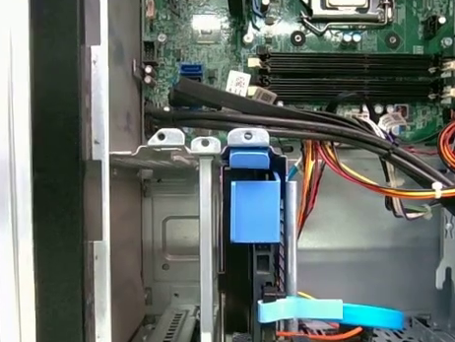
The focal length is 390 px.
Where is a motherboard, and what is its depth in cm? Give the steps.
Pixel: (292, 30)
Endpoints: (143, 48), (452, 48)
Size in pixels = 452 − 143 = 309 px
Physical size ≈ 24.3 cm
Distance = focal length × physical size ÷ size in pixels = 390 × 24.3 ÷ 309 = 30.7 cm
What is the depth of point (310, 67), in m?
0.30
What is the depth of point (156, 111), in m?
0.27
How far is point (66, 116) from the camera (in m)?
0.14
